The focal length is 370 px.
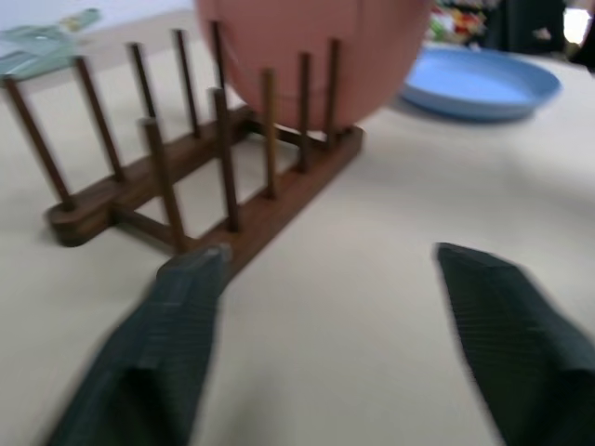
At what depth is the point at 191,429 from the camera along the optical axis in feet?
0.237

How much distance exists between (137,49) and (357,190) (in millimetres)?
165

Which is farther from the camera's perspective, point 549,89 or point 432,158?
point 549,89

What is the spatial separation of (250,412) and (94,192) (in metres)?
0.169

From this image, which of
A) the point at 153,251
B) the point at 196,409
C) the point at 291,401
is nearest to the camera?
the point at 196,409

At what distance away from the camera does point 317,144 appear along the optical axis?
0.281 meters

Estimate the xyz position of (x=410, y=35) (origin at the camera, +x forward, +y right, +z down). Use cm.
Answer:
(22.1, 6.9, -11.5)

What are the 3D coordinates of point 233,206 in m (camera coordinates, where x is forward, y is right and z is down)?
(0.188, -0.032, -0.009)

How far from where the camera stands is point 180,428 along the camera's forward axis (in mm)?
67

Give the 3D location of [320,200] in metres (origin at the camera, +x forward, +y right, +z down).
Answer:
(0.251, 0.016, -0.017)

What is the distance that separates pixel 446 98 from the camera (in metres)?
0.354

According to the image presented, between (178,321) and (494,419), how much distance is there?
0.067 metres

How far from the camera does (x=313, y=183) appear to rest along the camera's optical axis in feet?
0.801

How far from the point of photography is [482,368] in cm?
7.9

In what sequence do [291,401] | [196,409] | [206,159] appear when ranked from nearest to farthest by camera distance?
[196,409] → [291,401] → [206,159]

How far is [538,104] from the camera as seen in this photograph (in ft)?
1.149

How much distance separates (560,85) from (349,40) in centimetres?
30.2

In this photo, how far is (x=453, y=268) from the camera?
0.092 meters

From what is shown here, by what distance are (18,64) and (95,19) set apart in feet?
0.521

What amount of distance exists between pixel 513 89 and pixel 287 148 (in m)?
0.301

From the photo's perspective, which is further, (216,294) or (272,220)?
(272,220)

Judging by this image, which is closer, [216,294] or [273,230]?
[216,294]

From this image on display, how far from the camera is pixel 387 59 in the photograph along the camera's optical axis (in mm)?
230
